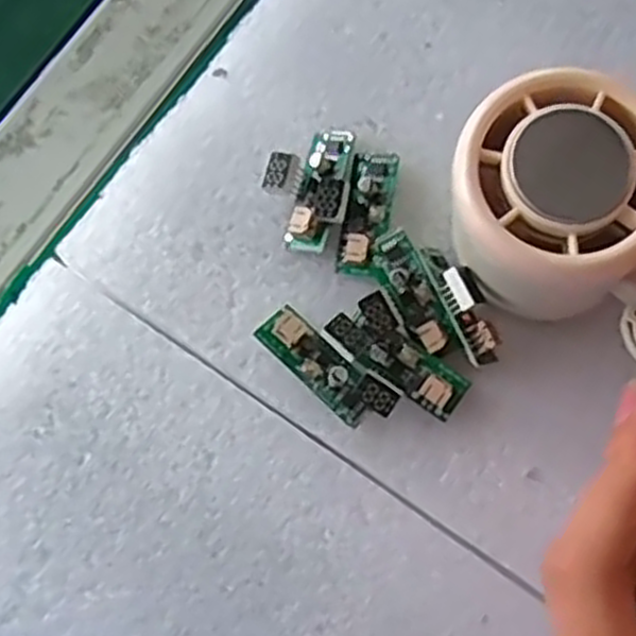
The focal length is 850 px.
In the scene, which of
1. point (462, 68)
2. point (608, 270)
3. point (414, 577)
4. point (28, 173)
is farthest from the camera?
point (28, 173)

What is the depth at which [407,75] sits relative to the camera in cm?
26.6

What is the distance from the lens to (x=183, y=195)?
261 mm

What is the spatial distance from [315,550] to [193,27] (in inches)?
7.45

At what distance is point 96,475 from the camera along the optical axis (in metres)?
0.248

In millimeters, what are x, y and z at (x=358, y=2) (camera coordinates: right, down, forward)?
(14, -103, 273)

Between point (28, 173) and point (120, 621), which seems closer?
point (120, 621)

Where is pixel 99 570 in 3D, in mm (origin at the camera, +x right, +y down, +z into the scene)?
(-59, 69, 244)

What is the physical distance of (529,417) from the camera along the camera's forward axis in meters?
0.243

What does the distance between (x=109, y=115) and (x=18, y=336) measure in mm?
92

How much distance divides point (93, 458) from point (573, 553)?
13.7cm

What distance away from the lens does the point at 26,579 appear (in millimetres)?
246

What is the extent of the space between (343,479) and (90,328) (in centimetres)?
8.5

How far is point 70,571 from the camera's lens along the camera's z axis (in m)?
0.245

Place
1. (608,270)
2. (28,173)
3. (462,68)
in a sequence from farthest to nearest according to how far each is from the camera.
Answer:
(28,173) → (462,68) → (608,270)

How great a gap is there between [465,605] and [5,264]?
185 mm

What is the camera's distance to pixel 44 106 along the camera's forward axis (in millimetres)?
307

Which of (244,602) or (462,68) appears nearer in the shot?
(244,602)

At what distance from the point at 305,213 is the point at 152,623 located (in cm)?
12.1

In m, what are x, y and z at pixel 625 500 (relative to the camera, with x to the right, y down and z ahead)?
(0.070, 0.041, 0.186)

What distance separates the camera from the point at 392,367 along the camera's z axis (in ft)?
0.796

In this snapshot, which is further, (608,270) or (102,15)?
(102,15)

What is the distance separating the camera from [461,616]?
0.766ft
